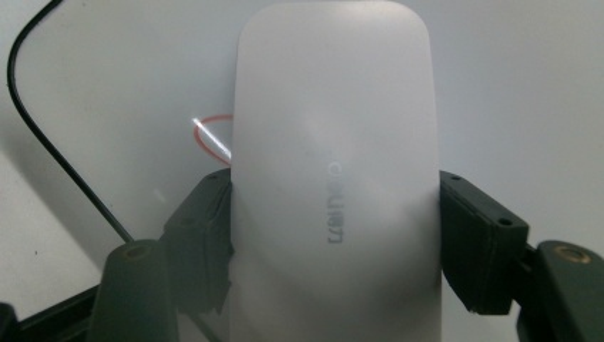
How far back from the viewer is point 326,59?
90 millimetres

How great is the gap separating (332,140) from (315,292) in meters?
0.04

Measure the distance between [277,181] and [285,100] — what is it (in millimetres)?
23

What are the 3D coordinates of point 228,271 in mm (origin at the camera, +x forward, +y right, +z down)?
(84, -20, 27)

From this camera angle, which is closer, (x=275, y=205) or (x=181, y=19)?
(x=275, y=205)

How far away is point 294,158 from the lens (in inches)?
3.36

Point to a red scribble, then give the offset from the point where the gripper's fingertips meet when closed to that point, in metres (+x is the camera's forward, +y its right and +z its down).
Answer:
[197,133], offset (0.011, -0.050, -0.021)

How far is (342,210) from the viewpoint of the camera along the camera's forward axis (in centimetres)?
8.3

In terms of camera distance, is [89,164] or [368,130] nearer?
[368,130]

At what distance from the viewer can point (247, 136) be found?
0.288 ft

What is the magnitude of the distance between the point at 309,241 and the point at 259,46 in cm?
5.8

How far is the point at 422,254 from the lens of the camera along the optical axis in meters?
0.08

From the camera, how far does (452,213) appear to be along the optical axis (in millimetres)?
79

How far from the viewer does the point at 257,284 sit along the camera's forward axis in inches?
3.29

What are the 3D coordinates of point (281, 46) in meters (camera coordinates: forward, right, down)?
(0.091, -0.006, -0.037)

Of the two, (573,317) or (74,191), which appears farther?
(74,191)

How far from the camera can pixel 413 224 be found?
0.273ft

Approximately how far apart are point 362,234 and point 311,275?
0.02 m
